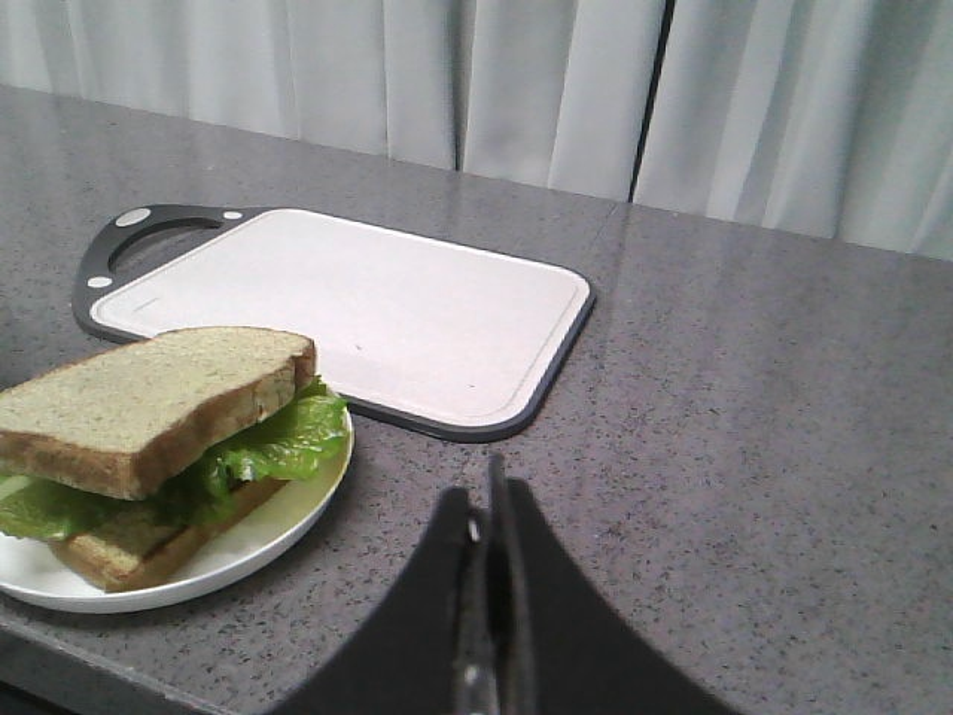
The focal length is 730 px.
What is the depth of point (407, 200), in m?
0.732
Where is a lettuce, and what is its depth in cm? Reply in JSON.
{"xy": [289, 446], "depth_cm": 32.9}
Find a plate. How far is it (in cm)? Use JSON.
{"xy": [34, 577], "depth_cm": 30.6}
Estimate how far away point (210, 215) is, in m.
0.637
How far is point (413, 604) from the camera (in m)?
0.080
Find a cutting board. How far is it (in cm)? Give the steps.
Location: (444, 338)
Edge pixels: (84, 255), (559, 366)
Size in the image = √((559 − 84)² + (366 − 255)²) = 488 px
Physical size ≈ 35.9 cm
Distance = focal length × physical size / size in the image = 730 × 35.9 / 488 = 53.7 cm
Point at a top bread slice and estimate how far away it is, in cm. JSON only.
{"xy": [116, 420], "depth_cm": 29.2}
